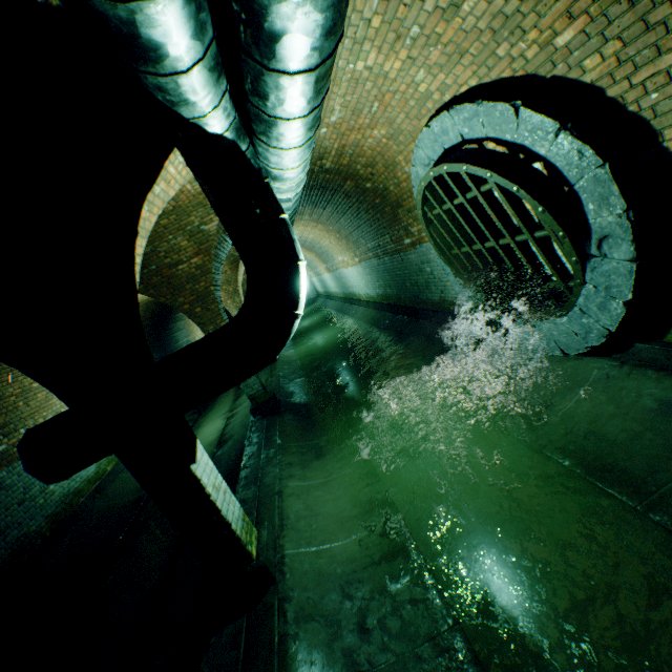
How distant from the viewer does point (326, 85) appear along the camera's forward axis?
216 cm

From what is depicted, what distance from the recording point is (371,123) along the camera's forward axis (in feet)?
15.6

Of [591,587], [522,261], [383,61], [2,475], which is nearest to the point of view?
[591,587]

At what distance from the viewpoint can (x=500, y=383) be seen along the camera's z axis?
16.5ft

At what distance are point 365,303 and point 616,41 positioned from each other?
480 inches

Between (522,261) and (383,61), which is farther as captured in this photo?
(522,261)

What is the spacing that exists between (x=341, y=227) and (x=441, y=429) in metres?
7.91

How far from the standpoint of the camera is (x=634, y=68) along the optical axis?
2.42 meters

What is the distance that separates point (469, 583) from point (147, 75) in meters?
4.30

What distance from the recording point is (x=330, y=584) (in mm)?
3186

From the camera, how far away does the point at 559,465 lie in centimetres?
343

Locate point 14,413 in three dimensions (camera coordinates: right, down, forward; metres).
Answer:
(-7.06, 1.69, 7.37)

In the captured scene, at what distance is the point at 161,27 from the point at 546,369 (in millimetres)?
5080

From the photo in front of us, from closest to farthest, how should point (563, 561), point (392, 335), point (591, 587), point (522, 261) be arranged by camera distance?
1. point (591, 587)
2. point (563, 561)
3. point (522, 261)
4. point (392, 335)

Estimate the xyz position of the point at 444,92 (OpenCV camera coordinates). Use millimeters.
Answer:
(1195, -2673, 3695)

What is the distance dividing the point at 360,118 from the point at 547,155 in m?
2.63

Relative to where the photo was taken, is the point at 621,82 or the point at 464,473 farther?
the point at 464,473

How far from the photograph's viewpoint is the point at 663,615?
215 centimetres

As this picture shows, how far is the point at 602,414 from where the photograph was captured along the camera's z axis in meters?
3.56

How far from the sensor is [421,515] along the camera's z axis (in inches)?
148

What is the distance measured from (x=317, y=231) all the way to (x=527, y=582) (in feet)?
41.0

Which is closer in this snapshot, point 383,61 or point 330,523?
point 383,61

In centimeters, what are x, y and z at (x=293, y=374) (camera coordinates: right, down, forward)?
(-139, 125, 1095)
